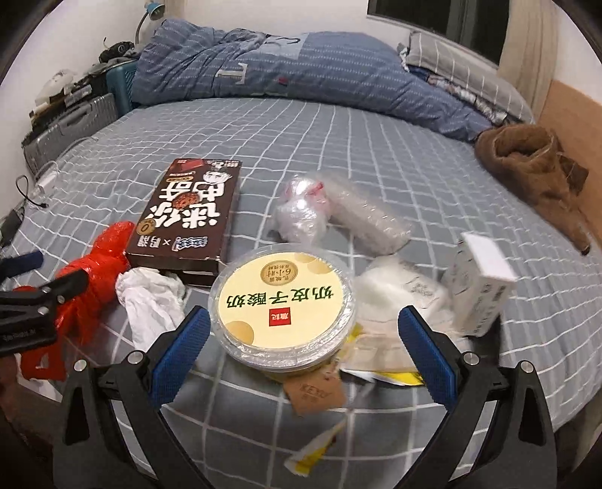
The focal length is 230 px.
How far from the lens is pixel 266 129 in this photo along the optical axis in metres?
0.482

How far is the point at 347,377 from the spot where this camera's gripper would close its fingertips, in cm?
6.6

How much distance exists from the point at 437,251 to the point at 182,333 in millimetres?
269

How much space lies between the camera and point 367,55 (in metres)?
0.586

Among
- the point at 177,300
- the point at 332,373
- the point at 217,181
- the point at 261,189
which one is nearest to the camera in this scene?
the point at 332,373

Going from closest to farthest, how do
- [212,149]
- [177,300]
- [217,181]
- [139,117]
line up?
[177,300] < [217,181] < [212,149] < [139,117]

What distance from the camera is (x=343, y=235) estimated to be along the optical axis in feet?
0.833

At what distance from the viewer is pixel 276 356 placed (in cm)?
10.4

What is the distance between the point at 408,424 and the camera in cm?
11.8

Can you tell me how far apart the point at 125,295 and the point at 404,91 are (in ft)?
2.890

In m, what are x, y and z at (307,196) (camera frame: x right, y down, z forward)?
(0.001, -0.045, 0.212)

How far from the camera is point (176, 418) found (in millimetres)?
113

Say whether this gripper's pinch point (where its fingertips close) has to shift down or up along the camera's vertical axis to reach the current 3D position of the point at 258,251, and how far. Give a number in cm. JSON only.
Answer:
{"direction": "up", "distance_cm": 3.2}

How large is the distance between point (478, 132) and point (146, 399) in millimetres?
1030

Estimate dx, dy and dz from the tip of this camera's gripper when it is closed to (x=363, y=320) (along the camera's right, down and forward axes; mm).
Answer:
(37, 14, 17)

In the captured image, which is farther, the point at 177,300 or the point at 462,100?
the point at 462,100

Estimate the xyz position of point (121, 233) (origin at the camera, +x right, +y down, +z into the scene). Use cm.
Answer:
(-17.4, -1.1, 16.7)

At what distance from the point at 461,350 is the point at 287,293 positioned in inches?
6.70

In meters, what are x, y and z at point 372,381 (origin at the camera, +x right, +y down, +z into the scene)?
(0.044, 0.090, 0.129)

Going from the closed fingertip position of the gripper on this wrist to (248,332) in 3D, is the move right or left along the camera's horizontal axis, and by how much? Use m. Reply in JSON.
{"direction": "left", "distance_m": 0.031}

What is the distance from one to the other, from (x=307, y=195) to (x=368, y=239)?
0.081m

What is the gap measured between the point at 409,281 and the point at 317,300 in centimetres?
8.4

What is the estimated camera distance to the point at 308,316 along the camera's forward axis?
0.119 metres

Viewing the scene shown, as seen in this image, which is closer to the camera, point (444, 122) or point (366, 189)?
point (366, 189)

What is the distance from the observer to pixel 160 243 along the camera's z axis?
167mm

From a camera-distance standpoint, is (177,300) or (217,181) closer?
(177,300)

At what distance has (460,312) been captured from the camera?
160 mm
